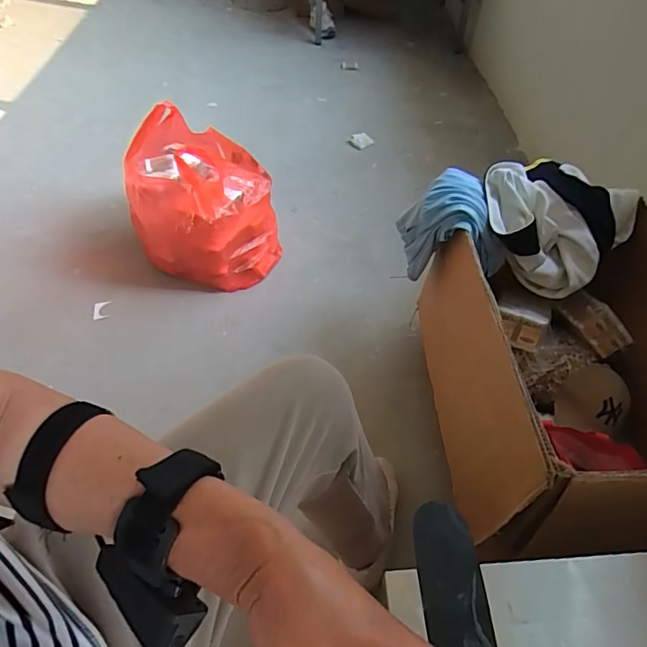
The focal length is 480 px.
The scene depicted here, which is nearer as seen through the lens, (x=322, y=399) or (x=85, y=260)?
(x=322, y=399)

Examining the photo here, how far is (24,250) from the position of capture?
1.422 meters

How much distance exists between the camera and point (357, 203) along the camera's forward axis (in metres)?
1.588

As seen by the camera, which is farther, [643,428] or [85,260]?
[85,260]

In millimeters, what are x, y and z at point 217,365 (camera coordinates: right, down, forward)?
(-264, 104, 1230)

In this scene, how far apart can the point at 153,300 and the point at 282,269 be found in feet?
1.168

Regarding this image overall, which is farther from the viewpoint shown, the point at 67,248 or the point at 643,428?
the point at 67,248

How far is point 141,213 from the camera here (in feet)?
4.133

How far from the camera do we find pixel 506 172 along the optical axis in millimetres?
904

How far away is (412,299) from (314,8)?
200.7 centimetres

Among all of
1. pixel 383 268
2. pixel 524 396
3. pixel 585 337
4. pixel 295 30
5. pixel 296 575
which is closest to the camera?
pixel 296 575

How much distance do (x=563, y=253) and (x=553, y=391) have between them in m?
0.307

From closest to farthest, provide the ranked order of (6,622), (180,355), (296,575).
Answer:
(296,575) < (6,622) < (180,355)

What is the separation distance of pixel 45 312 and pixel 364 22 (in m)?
2.151

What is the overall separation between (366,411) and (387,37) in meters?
2.088

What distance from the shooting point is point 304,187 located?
1715 millimetres

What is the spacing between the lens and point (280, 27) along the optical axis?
7.712 feet

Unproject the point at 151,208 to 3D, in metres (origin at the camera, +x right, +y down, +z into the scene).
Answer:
(-0.432, -0.293, 1.233)

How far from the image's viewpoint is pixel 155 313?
126.1 cm

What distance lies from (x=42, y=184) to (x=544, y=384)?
5.567ft

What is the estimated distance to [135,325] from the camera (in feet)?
4.088

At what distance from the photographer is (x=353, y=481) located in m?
0.640

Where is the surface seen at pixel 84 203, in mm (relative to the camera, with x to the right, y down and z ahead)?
(-764, -391, 1577)
